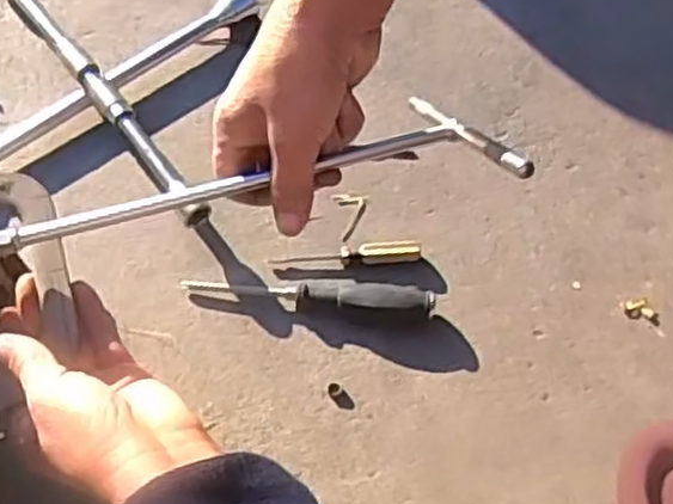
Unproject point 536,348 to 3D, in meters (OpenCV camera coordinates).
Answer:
(0.152, 0.073, 0.628)

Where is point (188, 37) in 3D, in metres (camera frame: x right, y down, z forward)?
(-0.127, -0.184, 0.715)

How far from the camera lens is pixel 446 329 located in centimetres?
63.2

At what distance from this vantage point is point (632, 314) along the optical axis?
63.5cm

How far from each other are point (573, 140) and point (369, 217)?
18.4 cm

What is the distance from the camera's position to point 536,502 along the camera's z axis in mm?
581

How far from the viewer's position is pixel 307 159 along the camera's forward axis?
1.308 ft

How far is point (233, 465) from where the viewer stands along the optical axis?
0.355 meters

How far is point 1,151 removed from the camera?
679 millimetres

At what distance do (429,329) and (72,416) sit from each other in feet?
1.073

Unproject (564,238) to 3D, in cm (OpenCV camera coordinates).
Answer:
(18.1, -1.1, 66.0)

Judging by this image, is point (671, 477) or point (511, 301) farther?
point (511, 301)

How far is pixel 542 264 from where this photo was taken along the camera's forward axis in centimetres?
65.3

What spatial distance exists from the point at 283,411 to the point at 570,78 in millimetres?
377

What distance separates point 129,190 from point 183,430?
355 millimetres

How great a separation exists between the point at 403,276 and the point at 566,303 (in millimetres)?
127

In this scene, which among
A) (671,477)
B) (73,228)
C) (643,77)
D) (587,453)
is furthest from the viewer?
(643,77)

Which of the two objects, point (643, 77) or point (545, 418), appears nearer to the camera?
point (545, 418)

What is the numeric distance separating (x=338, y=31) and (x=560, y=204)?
0.353 metres

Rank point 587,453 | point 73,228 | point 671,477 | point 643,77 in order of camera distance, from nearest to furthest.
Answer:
point 671,477 → point 73,228 → point 587,453 → point 643,77

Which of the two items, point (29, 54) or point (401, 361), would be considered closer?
point (401, 361)

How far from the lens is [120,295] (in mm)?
649

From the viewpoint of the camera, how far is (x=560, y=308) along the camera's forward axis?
639 millimetres
